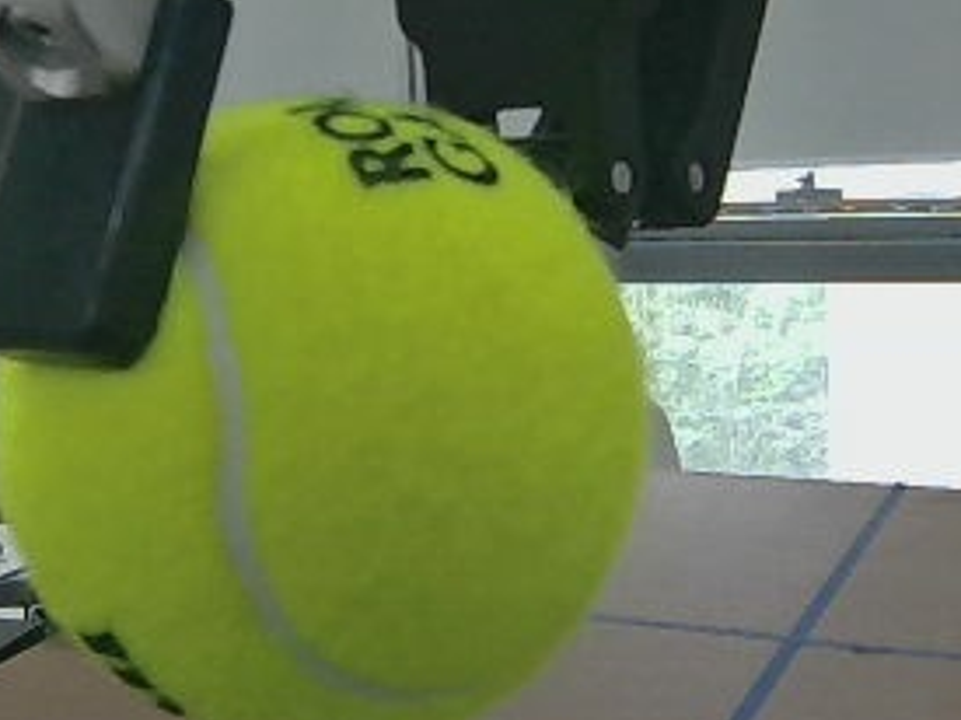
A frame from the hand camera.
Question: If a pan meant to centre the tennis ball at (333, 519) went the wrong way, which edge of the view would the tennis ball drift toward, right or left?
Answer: left

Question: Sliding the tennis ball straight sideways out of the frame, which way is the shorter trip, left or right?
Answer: left

